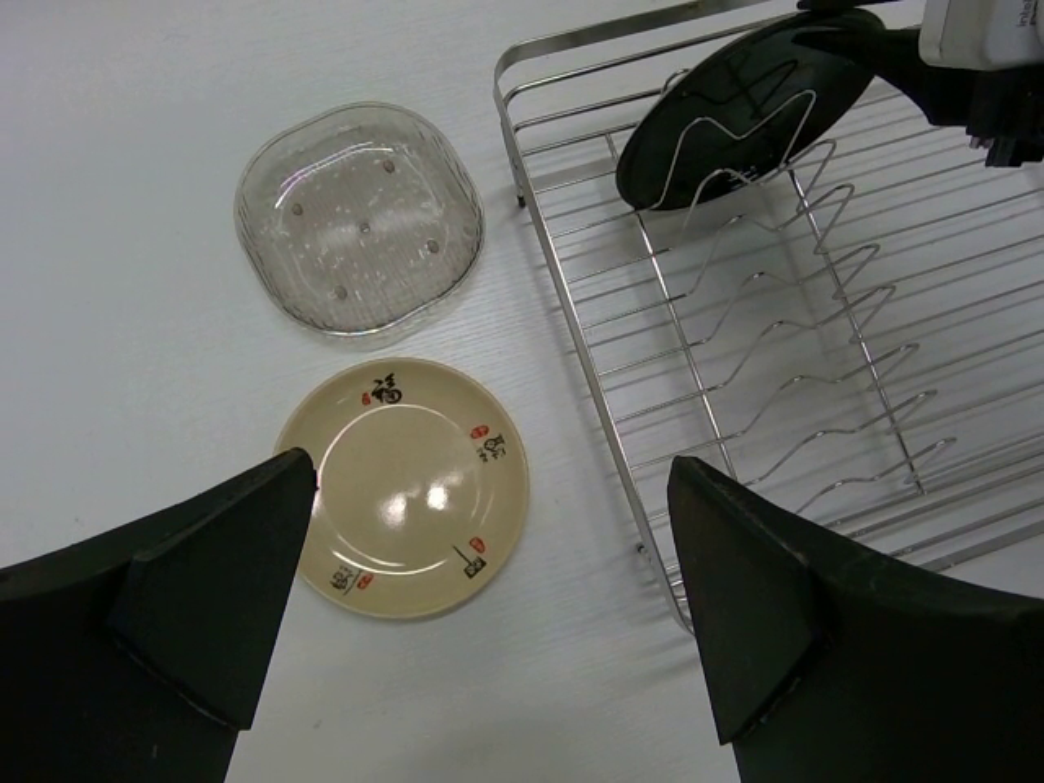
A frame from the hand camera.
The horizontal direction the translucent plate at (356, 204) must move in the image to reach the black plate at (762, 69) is right.
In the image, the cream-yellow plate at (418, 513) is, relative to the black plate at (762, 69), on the left.
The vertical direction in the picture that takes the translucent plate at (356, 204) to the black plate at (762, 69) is up.
